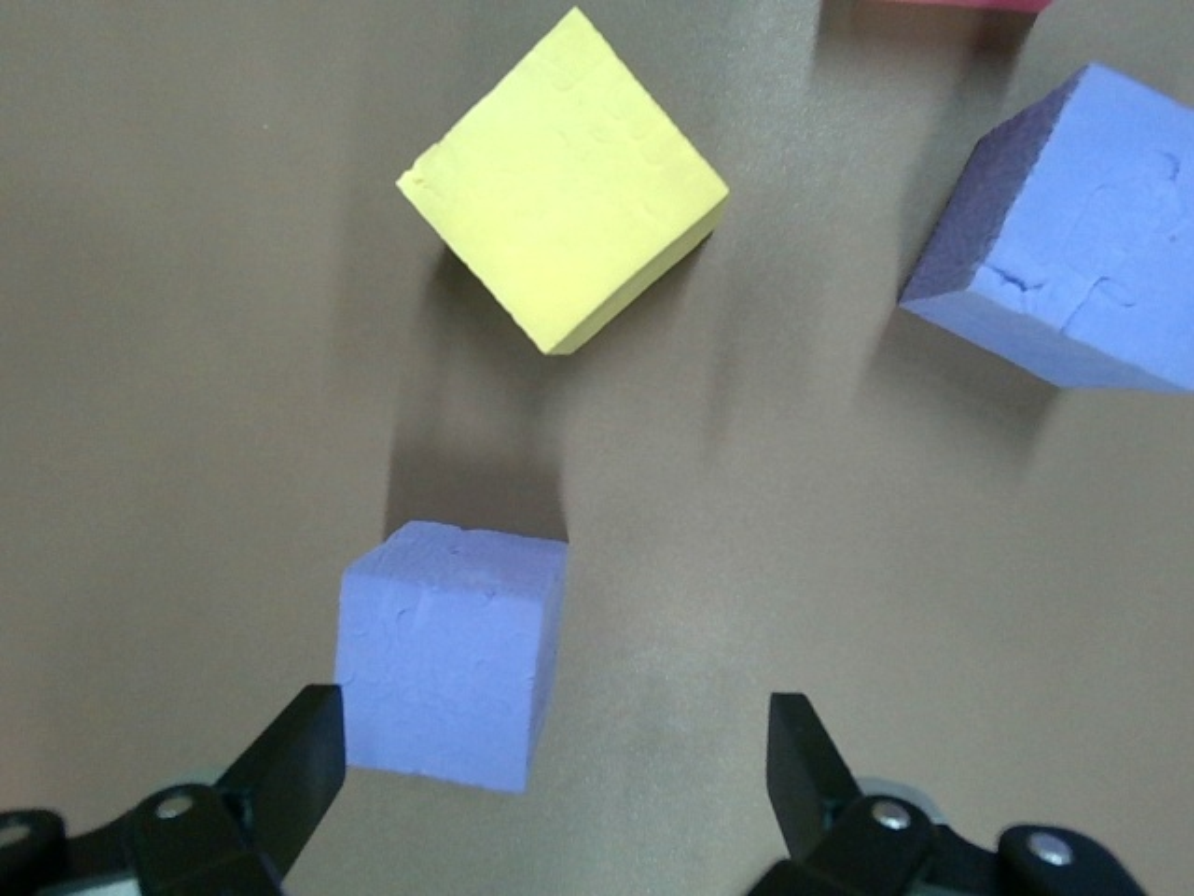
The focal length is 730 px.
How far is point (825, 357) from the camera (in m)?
0.242
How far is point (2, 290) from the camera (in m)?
0.259
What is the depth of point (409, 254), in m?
0.247
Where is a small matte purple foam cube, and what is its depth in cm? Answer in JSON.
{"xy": [450, 611], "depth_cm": 20.2}
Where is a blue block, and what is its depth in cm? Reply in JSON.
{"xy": [1058, 256], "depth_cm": 17.8}
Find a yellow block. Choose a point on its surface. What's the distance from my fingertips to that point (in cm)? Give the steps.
Where the fingertips would meet: at (557, 729), depth ~ 16.4 cm
Yellow block: at (566, 187), depth ~ 18.3 cm
Forward = object depth - fingertip depth = 18.3 - 16.4 = 1.9 cm
Right of the fingertips ~ 0.1 cm
Down from the fingertips ~ -13.0 cm
Straight-line distance = sqrt(forward**2 + right**2 + down**2) = sqrt(1.9**2 + 0.1**2 + (-13.0)**2) = 13.1 cm
